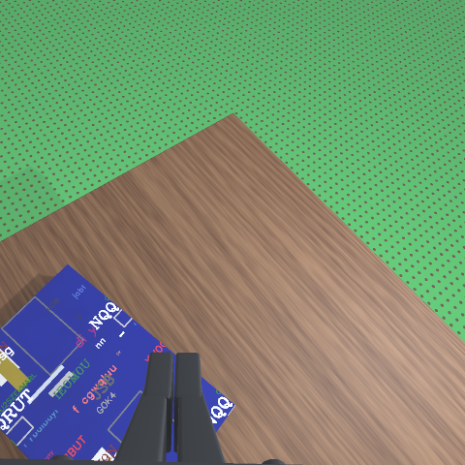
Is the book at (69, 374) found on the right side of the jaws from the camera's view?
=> no
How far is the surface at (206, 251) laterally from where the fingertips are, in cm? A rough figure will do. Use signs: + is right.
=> 3
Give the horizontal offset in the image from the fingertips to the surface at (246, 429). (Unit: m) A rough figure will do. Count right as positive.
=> 0.06
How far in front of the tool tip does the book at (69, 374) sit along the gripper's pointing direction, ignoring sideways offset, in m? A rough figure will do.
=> 0.25
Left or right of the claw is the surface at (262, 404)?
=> right
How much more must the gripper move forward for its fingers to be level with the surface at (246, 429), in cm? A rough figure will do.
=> 25
